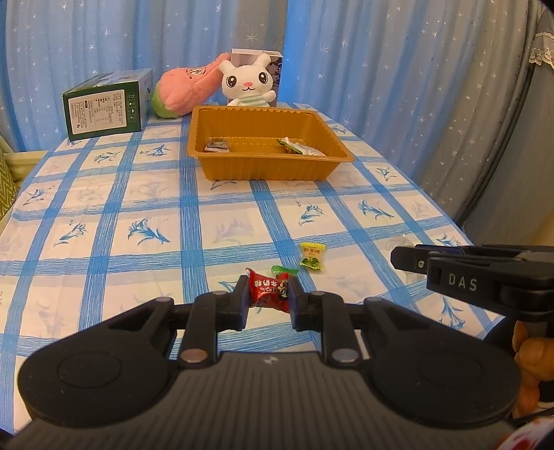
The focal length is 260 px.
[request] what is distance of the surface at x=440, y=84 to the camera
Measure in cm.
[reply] 79.5
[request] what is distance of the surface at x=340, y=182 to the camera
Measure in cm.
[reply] 46.4
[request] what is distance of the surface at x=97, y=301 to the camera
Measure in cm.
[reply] 22.2
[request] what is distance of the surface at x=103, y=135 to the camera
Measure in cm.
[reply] 50.6
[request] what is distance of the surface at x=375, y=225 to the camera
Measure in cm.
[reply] 38.2
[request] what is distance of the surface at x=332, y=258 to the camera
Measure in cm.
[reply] 32.1
